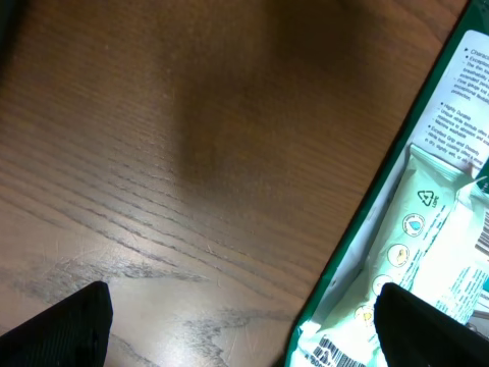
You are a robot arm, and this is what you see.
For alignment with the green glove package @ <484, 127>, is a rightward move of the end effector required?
Yes
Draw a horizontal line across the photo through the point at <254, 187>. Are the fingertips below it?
Yes
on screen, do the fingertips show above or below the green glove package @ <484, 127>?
Below
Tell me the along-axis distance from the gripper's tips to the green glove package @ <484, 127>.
0.122 m
